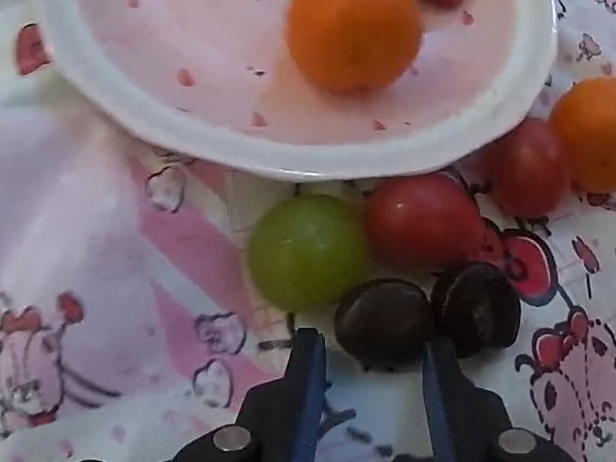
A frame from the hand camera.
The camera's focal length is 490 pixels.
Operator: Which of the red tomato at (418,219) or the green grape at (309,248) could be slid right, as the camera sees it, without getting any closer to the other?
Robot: the red tomato
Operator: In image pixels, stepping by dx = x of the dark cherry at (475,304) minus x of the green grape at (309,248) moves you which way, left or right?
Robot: right
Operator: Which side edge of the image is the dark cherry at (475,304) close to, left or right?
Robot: right
